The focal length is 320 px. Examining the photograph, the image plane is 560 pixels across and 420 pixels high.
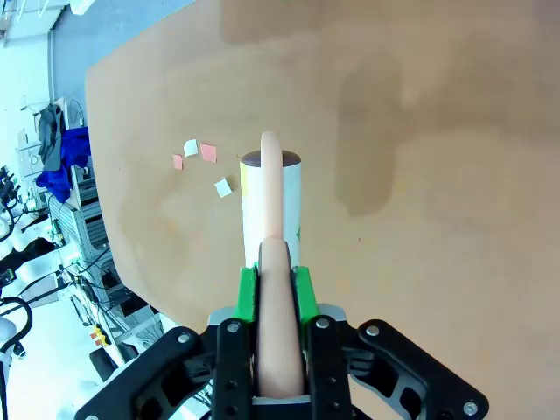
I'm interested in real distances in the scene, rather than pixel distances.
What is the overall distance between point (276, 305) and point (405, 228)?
19.2 centimetres

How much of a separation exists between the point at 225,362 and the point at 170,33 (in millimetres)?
474

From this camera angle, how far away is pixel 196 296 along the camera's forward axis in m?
0.557

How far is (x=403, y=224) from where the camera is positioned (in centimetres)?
27.7

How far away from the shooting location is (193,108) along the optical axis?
1.365ft

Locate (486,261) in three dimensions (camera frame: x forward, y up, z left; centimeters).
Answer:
(23.4, -4.0, -17.9)

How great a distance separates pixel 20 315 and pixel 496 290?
14.177ft

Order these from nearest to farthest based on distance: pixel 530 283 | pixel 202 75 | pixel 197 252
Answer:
pixel 530 283, pixel 202 75, pixel 197 252

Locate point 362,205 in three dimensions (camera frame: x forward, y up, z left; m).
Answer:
(0.300, 0.010, -0.079)

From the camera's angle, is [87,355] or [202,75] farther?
[87,355]

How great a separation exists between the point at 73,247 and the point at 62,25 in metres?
4.207

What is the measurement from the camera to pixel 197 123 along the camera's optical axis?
419mm

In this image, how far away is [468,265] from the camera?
0.245 m

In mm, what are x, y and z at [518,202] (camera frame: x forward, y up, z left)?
(204, 10, -191)

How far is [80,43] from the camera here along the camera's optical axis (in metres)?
2.924

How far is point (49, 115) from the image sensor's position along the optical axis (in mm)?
1387

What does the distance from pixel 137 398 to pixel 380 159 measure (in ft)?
0.850

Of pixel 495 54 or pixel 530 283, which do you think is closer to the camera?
pixel 495 54

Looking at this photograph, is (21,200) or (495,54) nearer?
(495,54)

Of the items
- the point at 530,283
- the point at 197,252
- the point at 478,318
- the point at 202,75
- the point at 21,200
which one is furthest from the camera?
the point at 21,200

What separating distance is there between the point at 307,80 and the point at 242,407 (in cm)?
29.0

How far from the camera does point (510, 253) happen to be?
0.218m

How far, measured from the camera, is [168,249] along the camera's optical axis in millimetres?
572
